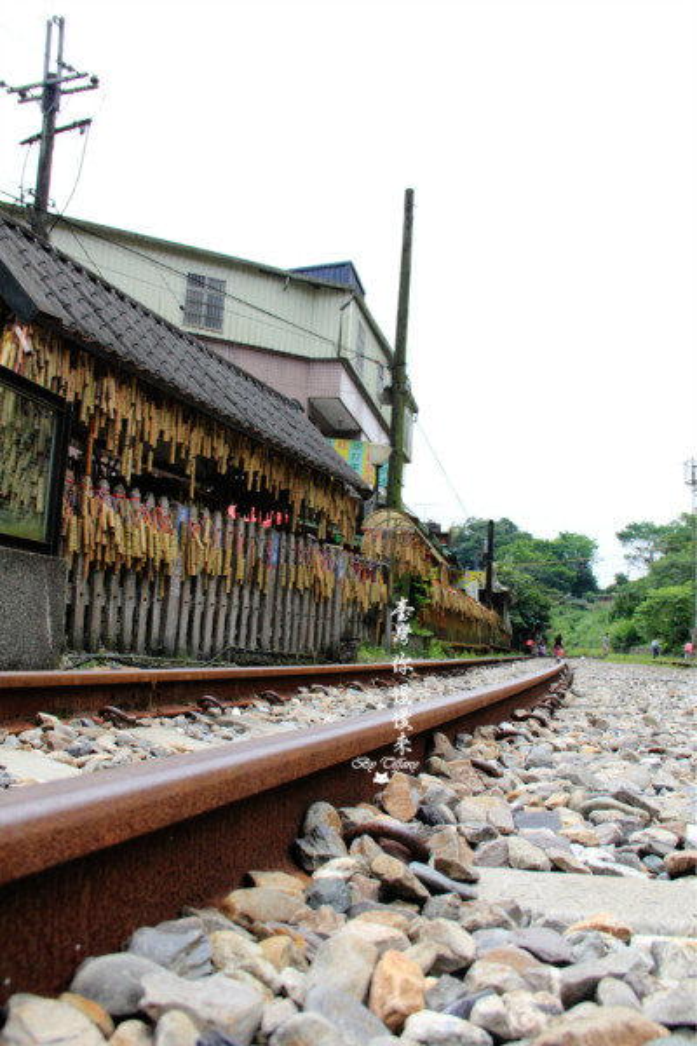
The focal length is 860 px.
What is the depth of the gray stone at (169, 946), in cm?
145.3
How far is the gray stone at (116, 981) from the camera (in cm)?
129.3
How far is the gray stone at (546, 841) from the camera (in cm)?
262.5
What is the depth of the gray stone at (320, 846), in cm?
221.9
